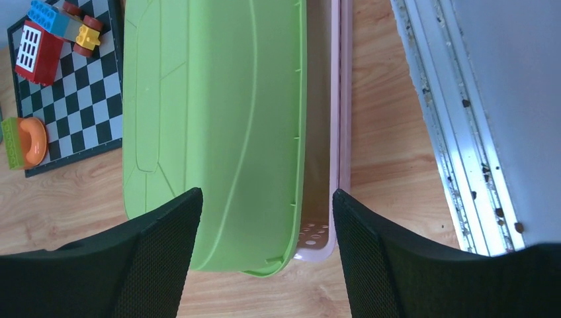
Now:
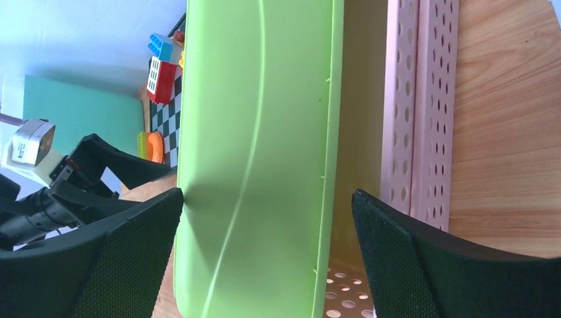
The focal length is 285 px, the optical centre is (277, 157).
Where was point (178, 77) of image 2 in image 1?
[66, 55]
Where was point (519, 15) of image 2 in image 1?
[385, 42]
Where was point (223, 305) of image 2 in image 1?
[231, 239]
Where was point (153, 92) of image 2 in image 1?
[29, 69]
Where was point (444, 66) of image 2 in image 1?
[349, 69]
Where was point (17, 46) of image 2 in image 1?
out of view
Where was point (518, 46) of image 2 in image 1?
[386, 61]
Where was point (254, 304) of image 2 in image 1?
[253, 234]
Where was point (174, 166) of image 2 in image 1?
[68, 156]
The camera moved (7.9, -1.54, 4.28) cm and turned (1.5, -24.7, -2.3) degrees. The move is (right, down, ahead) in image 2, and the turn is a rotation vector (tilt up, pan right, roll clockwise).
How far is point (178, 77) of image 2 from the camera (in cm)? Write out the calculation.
In image 1: (66, 55)
Lens distortion: small
With the camera's turn undone = (66, 55) rotated by (-1.5, 24.7, 2.3) degrees = (221, 76)
Shift in x = 221 - 178 = 43 px
Pixels from centre = 221 - 277 = -56 px
Depth = (focal length * move right - pixels from centre * move ahead) / shift = (285 * 7.9 - (-56) * 4.28) / 43 = (2251.5 - (-239.68)) / 43 = 2491.18 / 43 = 57.9 cm
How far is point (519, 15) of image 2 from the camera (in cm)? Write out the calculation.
In image 1: (385, 42)
Lens distortion: small
With the camera's turn undone = (385, 42) rotated by (-1.5, 24.7, 2.3) degrees = (571, 23)
Shift in x = 571 - 519 = 52 px
Pixels from centre = 571 - 277 = 294 px
Depth = (focal length * move right - pixels from centre * move ahead) / shift = (285 * 7.9 - 294 * 4.28) / 52 = (2251.5 - 1258.32) / 52 = 993.18 / 52 = 19.1 cm
